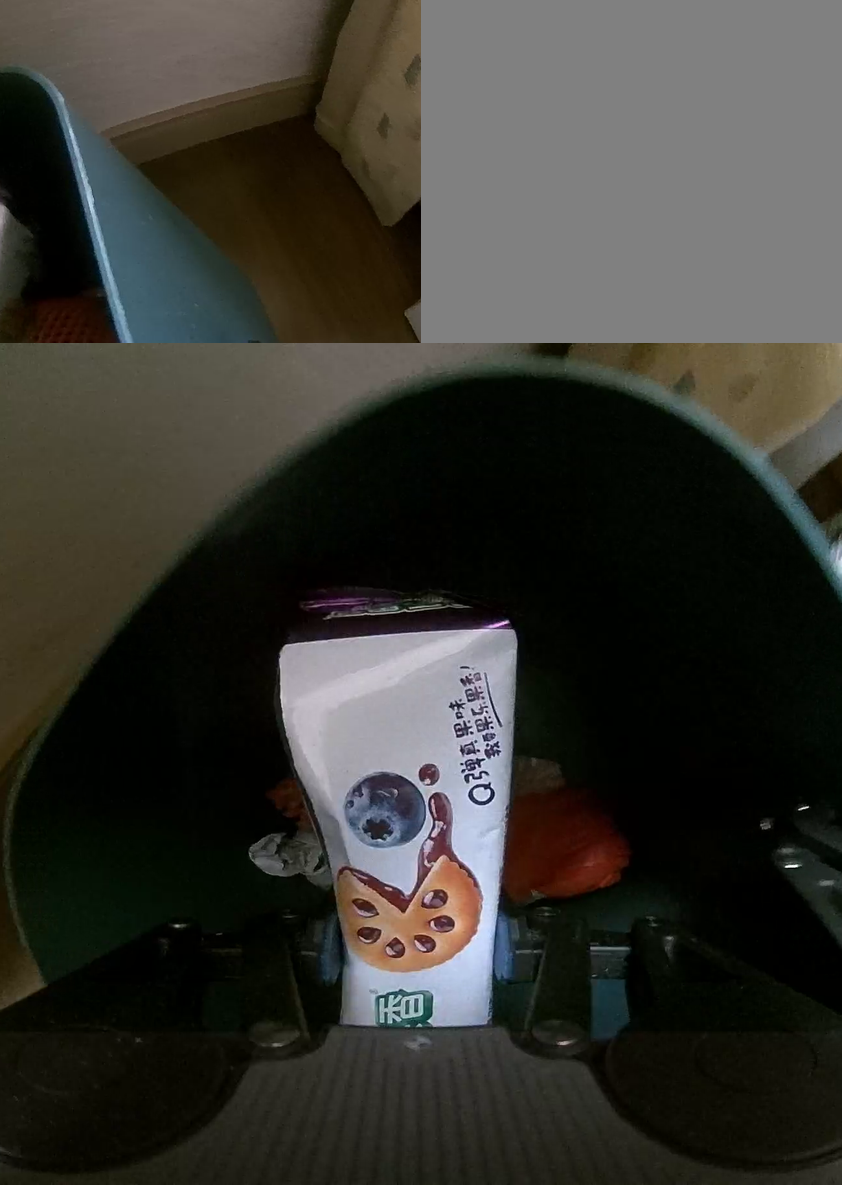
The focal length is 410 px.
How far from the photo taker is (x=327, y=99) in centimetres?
49.4

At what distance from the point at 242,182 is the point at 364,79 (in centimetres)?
19.5

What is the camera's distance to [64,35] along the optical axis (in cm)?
31.1

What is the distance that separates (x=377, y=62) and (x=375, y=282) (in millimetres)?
253

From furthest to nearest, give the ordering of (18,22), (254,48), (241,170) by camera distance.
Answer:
1. (241,170)
2. (254,48)
3. (18,22)

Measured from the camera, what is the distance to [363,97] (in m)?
0.42

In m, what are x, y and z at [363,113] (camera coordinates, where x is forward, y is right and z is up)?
(0.433, 0.168, 0.068)

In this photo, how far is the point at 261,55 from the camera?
437 millimetres

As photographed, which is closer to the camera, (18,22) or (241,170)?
(18,22)

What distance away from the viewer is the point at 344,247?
0.47 m

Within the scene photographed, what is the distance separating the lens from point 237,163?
52.4 centimetres

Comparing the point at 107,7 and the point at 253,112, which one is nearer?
the point at 107,7

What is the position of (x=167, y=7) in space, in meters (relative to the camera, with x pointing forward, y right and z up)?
(0.334, -0.037, 0.142)

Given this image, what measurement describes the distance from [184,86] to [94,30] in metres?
0.13

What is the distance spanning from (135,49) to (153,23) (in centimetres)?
3.0

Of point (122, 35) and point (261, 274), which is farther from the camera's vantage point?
point (261, 274)

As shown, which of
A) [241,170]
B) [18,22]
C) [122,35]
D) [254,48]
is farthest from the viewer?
[241,170]

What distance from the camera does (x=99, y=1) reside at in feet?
0.98

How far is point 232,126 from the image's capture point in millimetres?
527

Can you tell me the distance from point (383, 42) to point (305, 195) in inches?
8.74

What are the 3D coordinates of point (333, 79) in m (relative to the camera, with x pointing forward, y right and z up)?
(0.460, 0.141, 0.111)

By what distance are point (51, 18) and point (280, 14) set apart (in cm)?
22.0

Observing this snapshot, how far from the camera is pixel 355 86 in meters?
0.43
